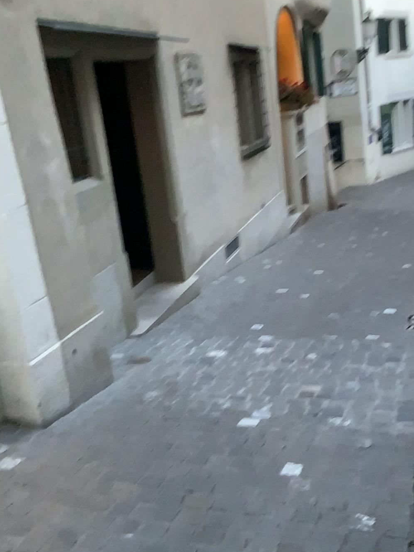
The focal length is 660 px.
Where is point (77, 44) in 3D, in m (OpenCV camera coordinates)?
(-0.92, -1.64, 4.68)

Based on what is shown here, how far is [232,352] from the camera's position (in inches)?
177

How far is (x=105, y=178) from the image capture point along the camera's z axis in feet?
16.3

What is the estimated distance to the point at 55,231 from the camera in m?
3.50

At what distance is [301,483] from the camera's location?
104 inches

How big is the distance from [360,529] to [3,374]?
1.91 meters

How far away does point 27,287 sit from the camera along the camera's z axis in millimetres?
3276

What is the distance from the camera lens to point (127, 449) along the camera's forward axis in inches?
120

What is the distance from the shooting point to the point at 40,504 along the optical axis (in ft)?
8.50

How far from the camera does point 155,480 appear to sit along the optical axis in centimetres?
273

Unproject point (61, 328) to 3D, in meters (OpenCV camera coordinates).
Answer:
(-0.76, 0.27, 3.52)

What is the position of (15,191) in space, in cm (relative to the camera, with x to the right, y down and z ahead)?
(-92, -41, 320)

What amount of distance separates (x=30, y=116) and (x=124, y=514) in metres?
1.97

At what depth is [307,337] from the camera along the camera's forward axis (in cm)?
477

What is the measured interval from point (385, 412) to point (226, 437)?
0.82 m
